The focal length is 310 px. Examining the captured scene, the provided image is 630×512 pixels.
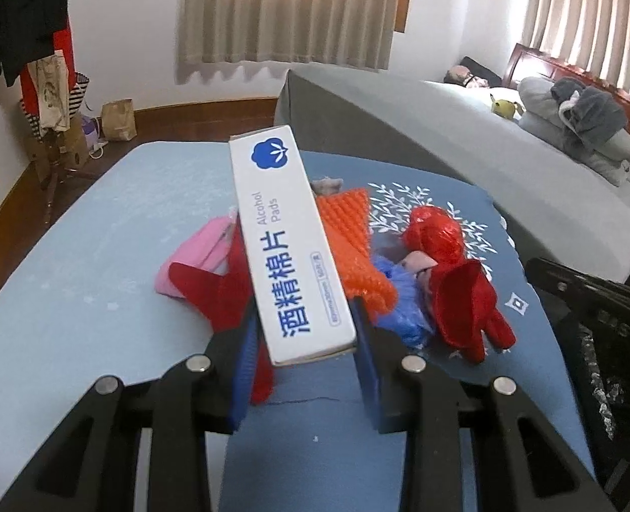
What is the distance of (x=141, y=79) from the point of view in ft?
5.060

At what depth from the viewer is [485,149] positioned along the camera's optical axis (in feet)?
2.619

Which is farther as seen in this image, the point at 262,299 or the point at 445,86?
the point at 445,86

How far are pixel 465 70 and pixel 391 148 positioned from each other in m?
2.243

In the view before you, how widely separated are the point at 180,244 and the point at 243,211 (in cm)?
20.1

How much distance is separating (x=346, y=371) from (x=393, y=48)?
8.762 ft

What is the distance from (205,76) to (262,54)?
41.1cm

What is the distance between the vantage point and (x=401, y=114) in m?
0.933

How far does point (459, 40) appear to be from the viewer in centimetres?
223.1

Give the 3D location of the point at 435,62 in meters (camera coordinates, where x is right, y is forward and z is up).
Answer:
(1.141, 2.325, 1.772)

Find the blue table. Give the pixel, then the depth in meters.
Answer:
(52, 283), 0.222 meters

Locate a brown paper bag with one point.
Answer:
(118, 119)

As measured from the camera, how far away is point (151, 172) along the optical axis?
0.390m

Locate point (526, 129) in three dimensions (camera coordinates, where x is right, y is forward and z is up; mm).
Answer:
(1198, 1332, 679)

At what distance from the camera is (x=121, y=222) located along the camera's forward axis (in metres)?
0.304

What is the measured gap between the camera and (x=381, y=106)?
0.999 m

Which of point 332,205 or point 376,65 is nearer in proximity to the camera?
point 332,205

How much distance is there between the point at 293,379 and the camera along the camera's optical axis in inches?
8.10

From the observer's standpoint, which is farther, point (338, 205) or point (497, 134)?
point (497, 134)

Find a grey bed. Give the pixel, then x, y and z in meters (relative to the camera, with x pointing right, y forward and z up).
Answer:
[480, 143], at (0.538, 0.847, 0.352)
